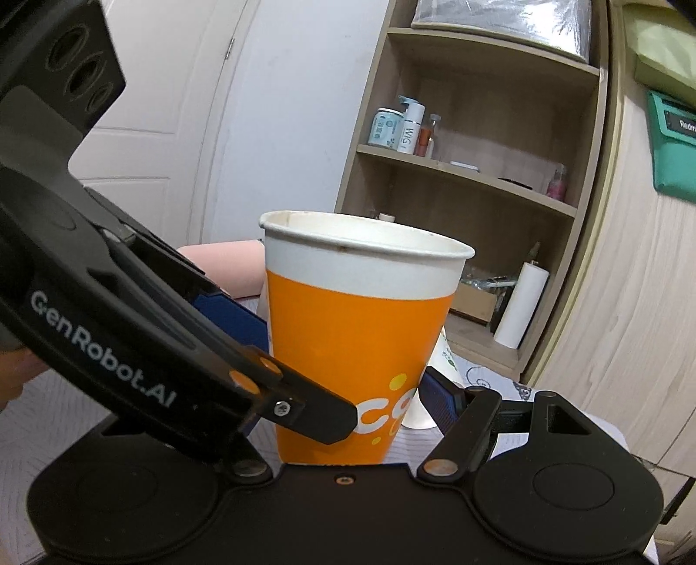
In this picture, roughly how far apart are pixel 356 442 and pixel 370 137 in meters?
0.646

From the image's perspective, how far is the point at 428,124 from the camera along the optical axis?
2.407 feet

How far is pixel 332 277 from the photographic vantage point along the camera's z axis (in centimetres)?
9.5

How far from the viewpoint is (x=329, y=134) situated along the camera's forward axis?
1.028m

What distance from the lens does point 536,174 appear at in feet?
2.232

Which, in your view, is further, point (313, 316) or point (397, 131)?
point (397, 131)

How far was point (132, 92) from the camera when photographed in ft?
2.599

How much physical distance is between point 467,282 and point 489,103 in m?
0.502

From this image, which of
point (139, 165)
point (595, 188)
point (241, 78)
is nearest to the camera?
point (595, 188)

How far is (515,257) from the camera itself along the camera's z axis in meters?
0.757

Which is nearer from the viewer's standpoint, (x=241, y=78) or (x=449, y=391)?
(x=449, y=391)

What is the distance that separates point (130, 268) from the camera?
70 millimetres

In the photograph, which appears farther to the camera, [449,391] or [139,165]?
[139,165]

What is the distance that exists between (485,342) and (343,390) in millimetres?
584

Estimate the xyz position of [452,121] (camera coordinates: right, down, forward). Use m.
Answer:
(0.302, -0.497, 0.752)

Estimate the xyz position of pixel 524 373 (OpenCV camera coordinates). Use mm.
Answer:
(358, 138, 556)

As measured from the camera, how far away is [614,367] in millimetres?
405

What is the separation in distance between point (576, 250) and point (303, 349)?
0.576m

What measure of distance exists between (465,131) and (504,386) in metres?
0.725

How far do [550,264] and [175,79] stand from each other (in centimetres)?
137.0

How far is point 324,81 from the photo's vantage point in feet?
3.226

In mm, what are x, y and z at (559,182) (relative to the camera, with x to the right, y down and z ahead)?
(532, -296, 626)

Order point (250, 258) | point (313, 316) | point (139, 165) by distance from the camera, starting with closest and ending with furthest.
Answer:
point (313, 316) < point (250, 258) < point (139, 165)
